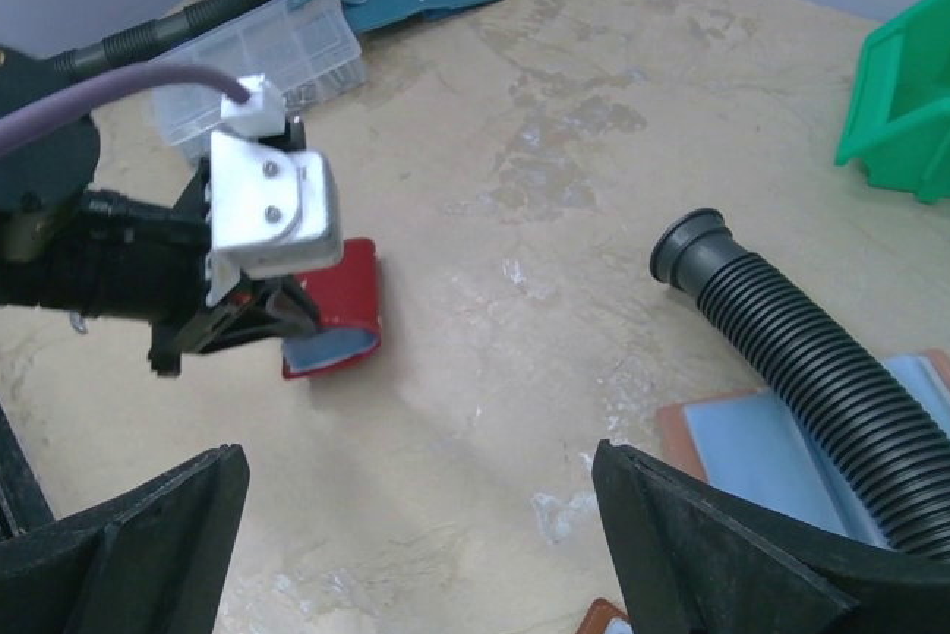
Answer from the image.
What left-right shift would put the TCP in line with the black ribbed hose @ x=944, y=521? Taken left-right from the claw, the black ribbed hose @ x=944, y=521 is located 8.5 inches right.
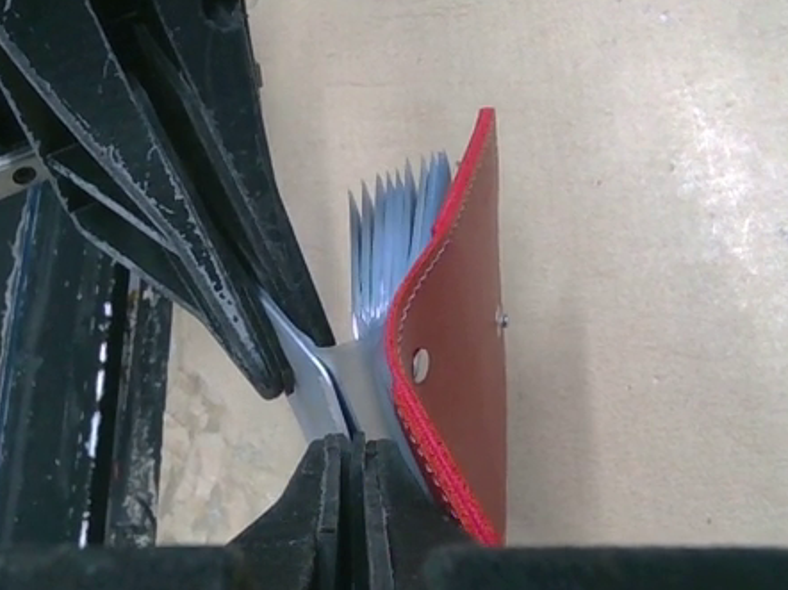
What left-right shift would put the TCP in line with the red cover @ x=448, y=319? Taken left-right from the claw, the red cover is located 0.8 inches right.
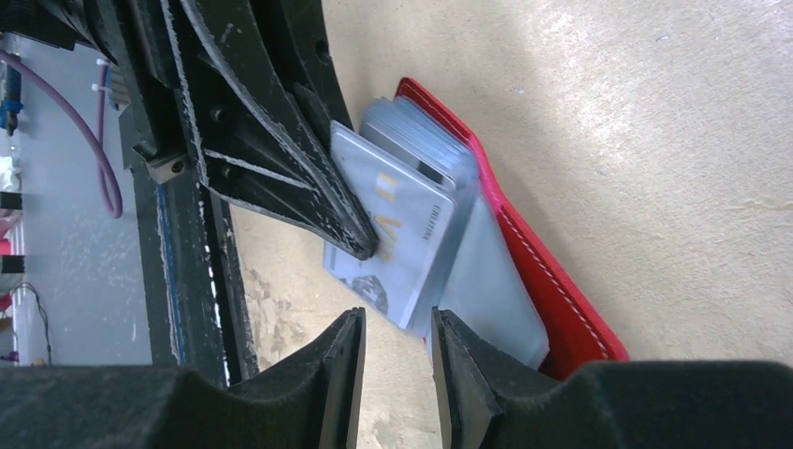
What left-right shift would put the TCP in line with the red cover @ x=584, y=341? Taken left-right from the claw, the red cover is located 2.0 inches right.
